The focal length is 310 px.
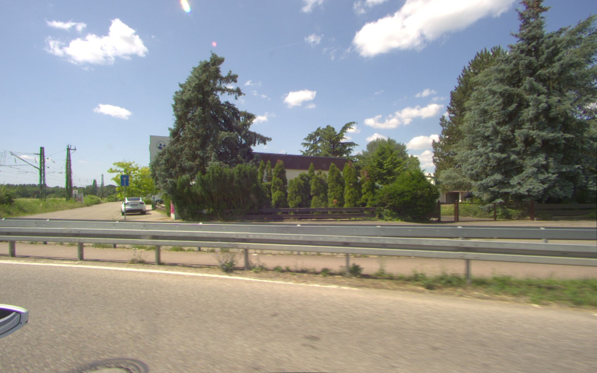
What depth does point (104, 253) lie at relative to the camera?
7.68m

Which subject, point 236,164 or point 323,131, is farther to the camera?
point 323,131

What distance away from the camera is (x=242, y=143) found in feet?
65.8

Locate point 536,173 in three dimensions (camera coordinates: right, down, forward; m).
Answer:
(14.09, -1.08, 18.10)

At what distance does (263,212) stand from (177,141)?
7.70 meters

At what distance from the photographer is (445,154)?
3764 cm

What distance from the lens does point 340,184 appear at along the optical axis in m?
16.6

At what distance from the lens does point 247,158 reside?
899 inches

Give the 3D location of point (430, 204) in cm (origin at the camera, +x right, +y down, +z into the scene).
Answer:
(685, 62, 1589)

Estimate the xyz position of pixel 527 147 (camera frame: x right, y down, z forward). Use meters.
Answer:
(15.39, -2.92, 20.55)

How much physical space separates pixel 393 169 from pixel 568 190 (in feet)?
85.4

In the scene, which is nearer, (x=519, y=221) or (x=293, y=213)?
(x=293, y=213)

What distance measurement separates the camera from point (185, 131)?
17.6 meters

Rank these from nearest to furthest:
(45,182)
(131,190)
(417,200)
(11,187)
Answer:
(417,200) < (11,187) < (131,190) < (45,182)

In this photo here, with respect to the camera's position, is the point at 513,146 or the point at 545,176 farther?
the point at 513,146

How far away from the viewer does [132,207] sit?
27077 millimetres

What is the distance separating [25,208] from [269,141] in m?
26.0

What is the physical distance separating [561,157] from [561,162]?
3.95ft

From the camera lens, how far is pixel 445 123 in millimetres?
38098

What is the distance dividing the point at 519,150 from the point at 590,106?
13.6 meters

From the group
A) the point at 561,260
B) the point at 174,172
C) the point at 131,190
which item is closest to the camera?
the point at 561,260

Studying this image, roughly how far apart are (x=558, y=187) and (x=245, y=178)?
60.0 feet

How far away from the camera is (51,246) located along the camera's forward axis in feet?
28.2
